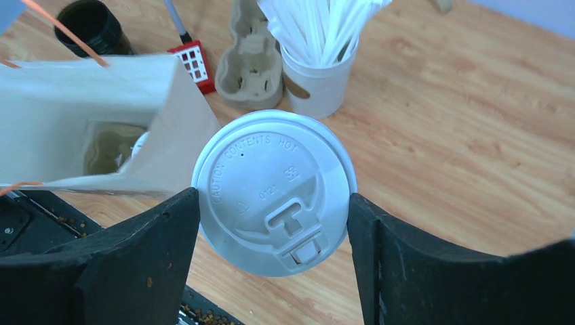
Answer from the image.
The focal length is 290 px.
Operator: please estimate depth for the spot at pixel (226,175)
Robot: About 0.144 m from the camera.
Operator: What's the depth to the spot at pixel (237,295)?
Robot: Around 0.440 m.
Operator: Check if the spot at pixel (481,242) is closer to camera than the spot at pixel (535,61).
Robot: Yep
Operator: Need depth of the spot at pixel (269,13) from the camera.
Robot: It's about 0.344 m away.
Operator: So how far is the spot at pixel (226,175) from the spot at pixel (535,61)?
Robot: About 0.634 m apart.
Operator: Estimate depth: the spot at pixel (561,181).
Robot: Depth: 0.458 m.
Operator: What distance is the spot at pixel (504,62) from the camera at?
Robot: 0.520 m from the camera.
